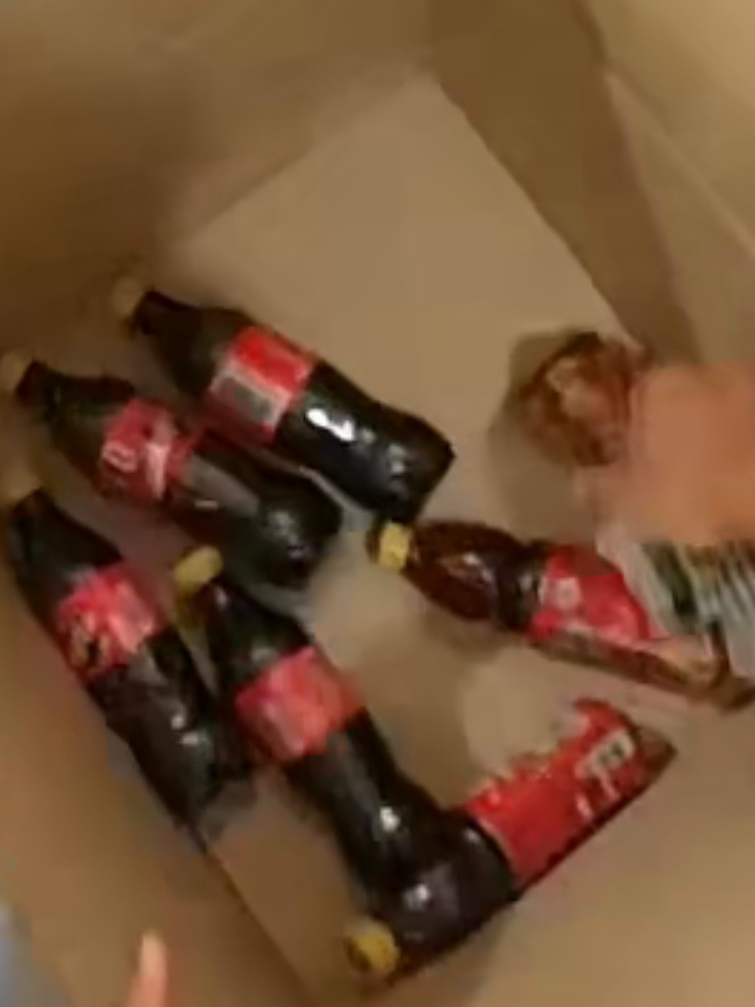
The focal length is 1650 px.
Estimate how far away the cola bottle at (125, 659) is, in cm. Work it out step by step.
Edges: (21, 492), (218, 799)
True size ≈ 20.1 cm
Apparent size = √((218 - 21)² + (799 - 492)²) = 365 px
Distance from the camera = focal length · true size / apparent size = 1650 · 20.1 / 365 = 90.9 cm
